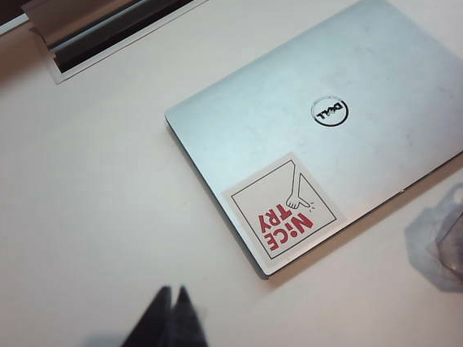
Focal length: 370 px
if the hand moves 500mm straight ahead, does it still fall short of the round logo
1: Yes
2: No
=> 2
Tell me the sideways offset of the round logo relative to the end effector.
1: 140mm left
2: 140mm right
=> 2
